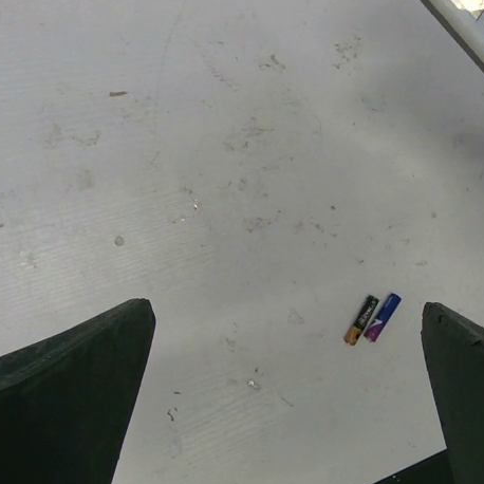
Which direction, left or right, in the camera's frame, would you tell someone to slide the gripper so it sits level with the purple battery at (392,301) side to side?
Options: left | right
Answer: right
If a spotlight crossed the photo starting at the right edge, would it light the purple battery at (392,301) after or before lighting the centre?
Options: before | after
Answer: before
